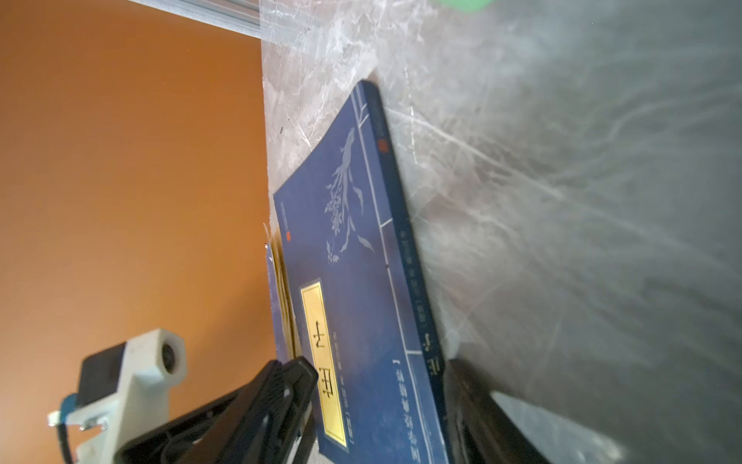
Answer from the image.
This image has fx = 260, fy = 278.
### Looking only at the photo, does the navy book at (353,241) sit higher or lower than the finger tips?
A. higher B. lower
A

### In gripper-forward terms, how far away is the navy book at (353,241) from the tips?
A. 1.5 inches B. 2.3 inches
B

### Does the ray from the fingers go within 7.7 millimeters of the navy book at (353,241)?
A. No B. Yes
A

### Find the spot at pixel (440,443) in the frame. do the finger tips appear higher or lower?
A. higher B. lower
A

